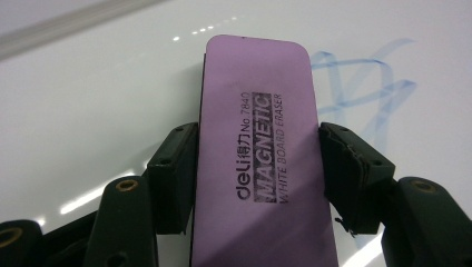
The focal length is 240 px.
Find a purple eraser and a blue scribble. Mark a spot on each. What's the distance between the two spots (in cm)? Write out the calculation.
Purple eraser: at (263, 226), depth ≈ 7.7 cm
Blue scribble: at (394, 91), depth ≈ 15.0 cm
Difference in the image plane ≈ 10.6 cm
Depth difference = 15.0 − 7.7 = 7.3 cm
Straight-line distance = √(difference in the image plane² + depth difference²) = √(10.6² + 7.3²) = 12.9 cm
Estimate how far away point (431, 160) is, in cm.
13.4
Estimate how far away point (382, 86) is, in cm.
15.1
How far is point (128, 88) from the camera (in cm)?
13.6
